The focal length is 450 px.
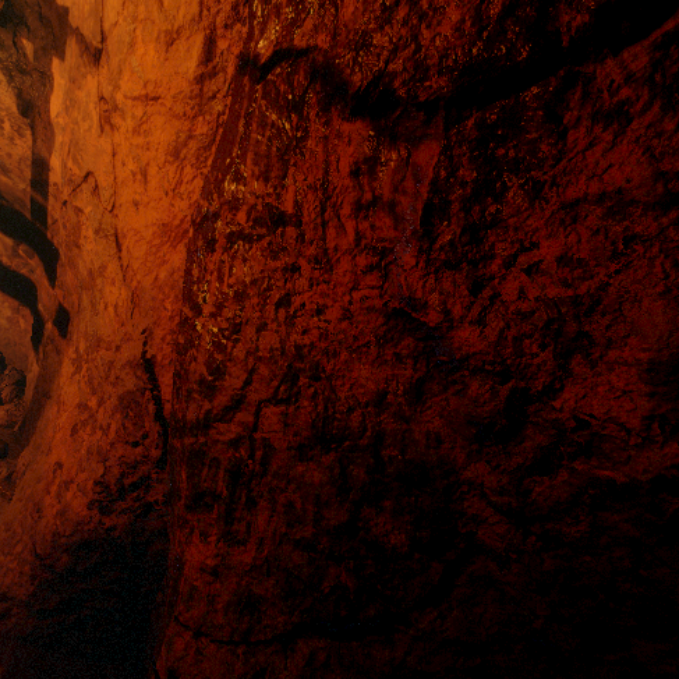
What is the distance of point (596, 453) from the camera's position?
115 cm

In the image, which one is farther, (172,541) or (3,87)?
(3,87)

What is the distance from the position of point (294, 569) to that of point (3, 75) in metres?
3.97

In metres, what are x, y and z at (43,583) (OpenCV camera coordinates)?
(-1.69, 1.39, 2.54)

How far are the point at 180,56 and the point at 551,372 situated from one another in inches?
78.2

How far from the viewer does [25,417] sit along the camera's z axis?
3.81 metres

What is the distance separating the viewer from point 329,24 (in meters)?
1.39

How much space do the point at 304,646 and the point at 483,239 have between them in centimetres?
165

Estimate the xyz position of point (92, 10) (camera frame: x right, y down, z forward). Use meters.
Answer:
(-1.35, -1.80, 2.39)

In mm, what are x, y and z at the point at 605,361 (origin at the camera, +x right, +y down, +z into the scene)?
(646, 54, 1095)

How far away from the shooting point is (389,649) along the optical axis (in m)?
1.64

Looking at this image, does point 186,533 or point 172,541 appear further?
point 172,541

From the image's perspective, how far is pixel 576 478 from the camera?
47.1 inches

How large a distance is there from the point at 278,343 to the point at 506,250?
0.89 meters

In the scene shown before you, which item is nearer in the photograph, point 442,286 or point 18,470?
point 442,286

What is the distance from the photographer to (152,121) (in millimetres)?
2108

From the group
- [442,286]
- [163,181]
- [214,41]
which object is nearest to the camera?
[442,286]

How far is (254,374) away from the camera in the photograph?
1.75 metres

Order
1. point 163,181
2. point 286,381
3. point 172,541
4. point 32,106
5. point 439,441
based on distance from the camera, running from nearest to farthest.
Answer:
point 439,441
point 286,381
point 163,181
point 172,541
point 32,106

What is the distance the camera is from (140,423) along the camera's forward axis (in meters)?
2.29

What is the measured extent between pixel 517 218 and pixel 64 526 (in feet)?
9.10

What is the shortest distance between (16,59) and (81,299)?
5.93ft

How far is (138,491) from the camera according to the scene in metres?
2.40
